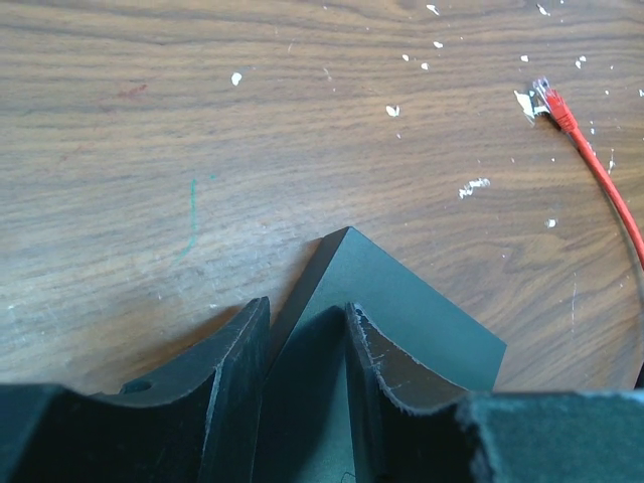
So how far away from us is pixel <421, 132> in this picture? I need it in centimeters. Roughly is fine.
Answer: 22 cm
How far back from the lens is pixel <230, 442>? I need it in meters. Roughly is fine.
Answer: 0.08 m
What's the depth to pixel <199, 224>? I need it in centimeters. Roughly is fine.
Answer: 16 cm
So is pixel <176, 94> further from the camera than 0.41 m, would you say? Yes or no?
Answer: no
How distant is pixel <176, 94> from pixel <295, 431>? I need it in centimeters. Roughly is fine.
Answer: 14 cm
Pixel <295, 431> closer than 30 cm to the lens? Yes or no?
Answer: yes
